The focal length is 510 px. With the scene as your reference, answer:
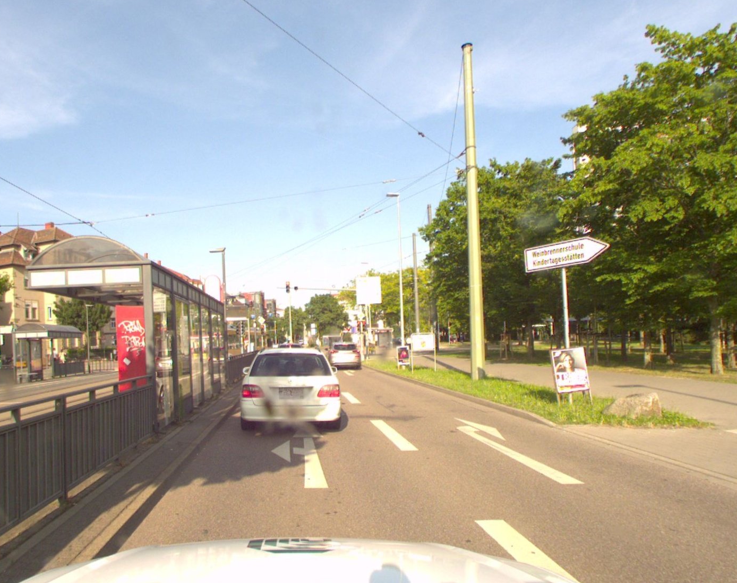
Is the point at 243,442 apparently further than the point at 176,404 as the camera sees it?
No

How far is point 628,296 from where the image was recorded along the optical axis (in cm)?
1935

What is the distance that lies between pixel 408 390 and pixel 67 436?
13.4 metres

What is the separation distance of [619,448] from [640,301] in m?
11.8

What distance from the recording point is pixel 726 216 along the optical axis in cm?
1627

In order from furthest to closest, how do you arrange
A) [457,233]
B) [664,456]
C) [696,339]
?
[696,339] → [457,233] → [664,456]

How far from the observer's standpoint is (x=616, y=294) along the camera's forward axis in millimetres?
22157

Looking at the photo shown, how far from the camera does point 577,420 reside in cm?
987

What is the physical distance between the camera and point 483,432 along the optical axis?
888 centimetres

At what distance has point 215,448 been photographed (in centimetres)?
720

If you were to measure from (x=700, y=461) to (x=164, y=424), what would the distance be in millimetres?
7350

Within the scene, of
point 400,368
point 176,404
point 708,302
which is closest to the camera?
point 176,404

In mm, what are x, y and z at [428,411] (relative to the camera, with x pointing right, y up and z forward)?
(1234, -2641, 11574)

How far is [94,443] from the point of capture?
4.76m

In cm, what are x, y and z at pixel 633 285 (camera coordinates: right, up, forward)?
(754, 6, 1675)

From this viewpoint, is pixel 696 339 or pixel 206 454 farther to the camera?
pixel 696 339

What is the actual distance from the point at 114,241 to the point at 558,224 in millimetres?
14860

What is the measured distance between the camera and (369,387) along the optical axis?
17939 millimetres

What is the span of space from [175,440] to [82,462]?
2772 mm

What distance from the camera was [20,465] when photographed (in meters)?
3.33

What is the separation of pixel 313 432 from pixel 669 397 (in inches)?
314

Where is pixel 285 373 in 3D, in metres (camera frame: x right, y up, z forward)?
(-1.38, -1.31, 8.14)
